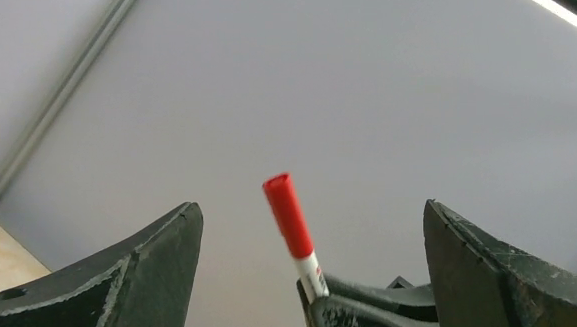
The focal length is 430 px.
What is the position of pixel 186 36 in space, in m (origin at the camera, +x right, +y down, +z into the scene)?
(-0.204, -0.255, 0.873)

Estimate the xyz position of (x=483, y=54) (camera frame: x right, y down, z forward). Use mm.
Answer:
(351, -196, 753)

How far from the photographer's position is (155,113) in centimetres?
88.1

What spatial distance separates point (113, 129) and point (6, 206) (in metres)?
0.29

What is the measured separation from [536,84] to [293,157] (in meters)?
0.46

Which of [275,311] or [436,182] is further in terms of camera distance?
[275,311]

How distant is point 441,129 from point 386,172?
4.95 inches

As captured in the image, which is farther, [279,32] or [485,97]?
[279,32]

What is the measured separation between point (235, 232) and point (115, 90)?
384 mm

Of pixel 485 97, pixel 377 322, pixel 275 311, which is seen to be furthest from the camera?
pixel 275 311

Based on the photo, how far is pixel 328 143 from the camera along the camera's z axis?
0.81 meters

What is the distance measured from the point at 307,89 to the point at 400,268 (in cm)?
37.3

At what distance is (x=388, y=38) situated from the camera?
0.79 m

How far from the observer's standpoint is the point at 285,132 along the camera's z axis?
825 millimetres

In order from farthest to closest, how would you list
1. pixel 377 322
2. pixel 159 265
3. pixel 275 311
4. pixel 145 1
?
pixel 145 1 > pixel 275 311 > pixel 377 322 > pixel 159 265

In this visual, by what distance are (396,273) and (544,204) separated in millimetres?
286

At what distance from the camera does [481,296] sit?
3.77 inches

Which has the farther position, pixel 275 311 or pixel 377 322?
pixel 275 311

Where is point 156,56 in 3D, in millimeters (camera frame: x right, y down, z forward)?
(-266, -217, 885)

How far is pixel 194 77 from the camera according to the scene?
2.843ft

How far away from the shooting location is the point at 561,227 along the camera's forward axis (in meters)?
0.72

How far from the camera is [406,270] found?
773 millimetres

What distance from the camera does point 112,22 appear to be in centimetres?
89.7
